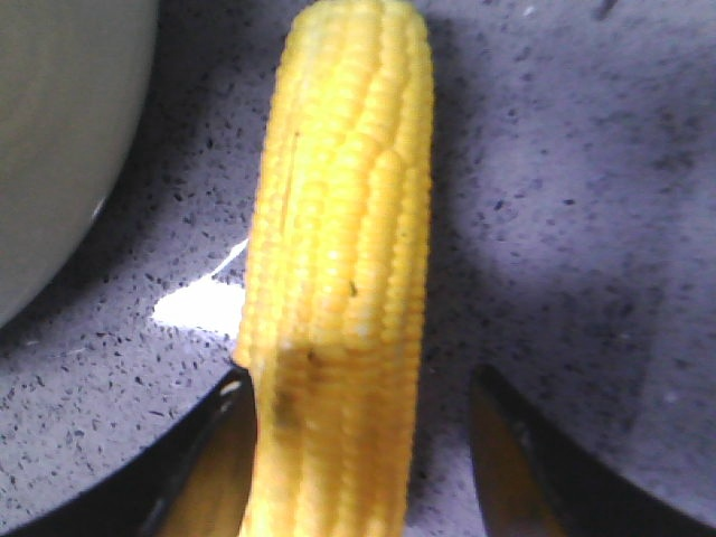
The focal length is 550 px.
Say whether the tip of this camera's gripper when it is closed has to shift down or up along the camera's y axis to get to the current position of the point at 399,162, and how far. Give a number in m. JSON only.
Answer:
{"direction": "up", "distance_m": 0.054}

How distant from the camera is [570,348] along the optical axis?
0.528 feet

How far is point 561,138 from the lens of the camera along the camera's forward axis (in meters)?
0.160

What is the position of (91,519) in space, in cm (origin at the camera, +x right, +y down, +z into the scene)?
(-3.3, 3.2, 6.7)

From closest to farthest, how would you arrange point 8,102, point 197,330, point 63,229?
point 8,102
point 63,229
point 197,330

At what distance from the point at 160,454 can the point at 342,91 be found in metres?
0.083

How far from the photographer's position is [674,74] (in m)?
0.156

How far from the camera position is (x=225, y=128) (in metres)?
0.172

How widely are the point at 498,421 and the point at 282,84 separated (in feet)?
0.299

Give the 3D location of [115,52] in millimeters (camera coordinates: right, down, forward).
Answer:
(-64, -53, 142)

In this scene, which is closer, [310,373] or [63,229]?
[310,373]

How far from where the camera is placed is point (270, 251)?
13.0 centimetres

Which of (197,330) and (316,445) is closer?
(316,445)

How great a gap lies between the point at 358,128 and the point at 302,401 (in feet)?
0.207

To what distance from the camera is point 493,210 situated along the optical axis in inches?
6.40

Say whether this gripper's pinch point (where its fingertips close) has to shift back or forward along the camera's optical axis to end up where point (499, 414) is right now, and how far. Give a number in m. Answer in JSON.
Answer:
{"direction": "back", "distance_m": 0.026}

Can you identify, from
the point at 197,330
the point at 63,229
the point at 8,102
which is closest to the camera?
the point at 8,102

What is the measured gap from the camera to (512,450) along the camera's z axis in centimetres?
8.6

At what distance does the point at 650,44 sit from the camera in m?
0.157

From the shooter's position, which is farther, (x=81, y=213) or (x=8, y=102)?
(x=81, y=213)

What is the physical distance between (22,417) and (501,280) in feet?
0.534

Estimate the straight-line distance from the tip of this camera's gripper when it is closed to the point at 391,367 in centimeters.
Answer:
1.4

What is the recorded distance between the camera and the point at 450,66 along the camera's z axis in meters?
0.163

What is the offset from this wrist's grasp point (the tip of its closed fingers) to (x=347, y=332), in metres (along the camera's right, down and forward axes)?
(-0.004, -0.015, 0.007)

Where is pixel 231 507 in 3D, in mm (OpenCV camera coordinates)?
(-23, 44, 97)

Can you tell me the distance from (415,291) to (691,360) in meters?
0.087
